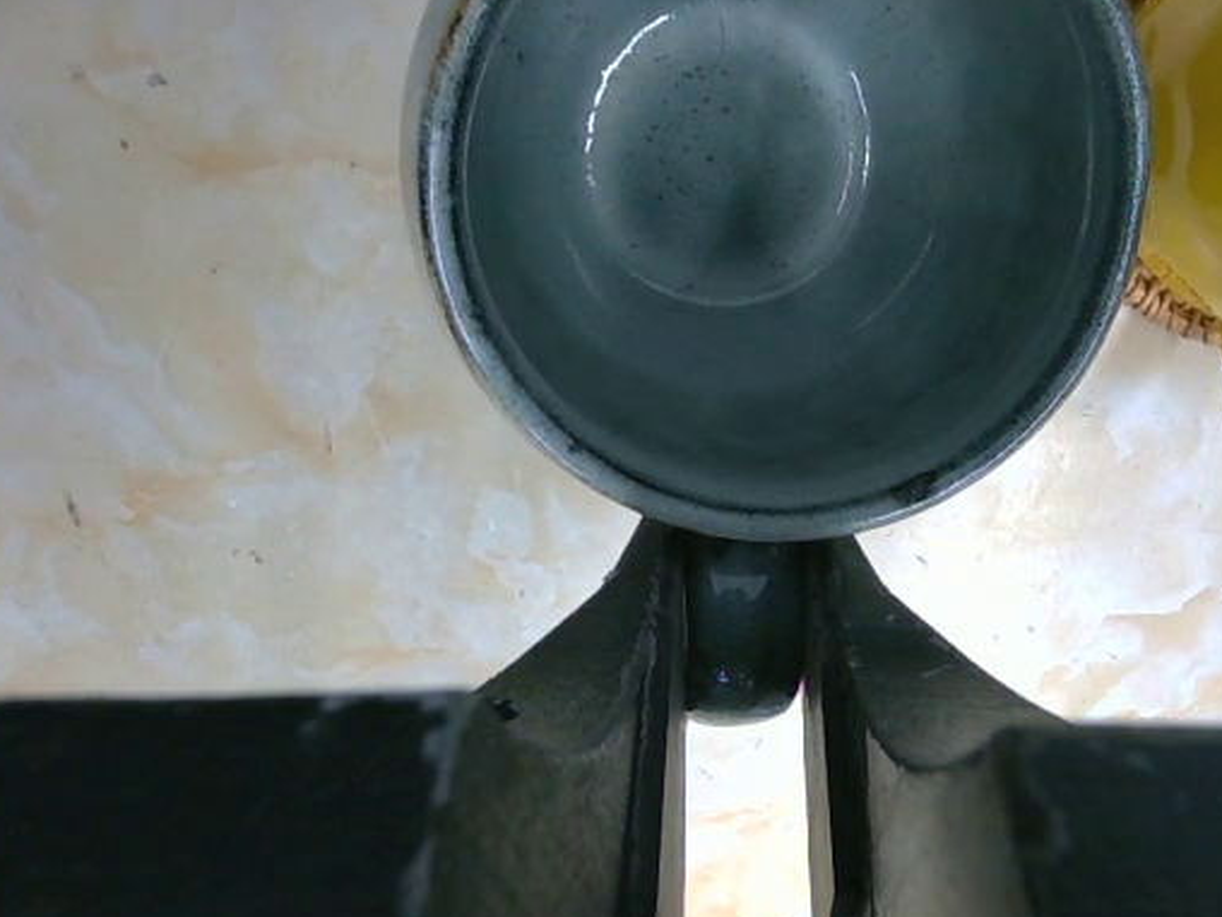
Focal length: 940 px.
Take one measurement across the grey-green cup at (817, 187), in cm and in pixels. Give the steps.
Physical size ≈ 7.7 cm
Edge pixels: (407, 187), (1141, 187)
Apparent size = 1141 − 407 = 734 px
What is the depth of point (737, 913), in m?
0.236
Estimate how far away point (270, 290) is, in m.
0.191
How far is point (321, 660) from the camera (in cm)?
21.1
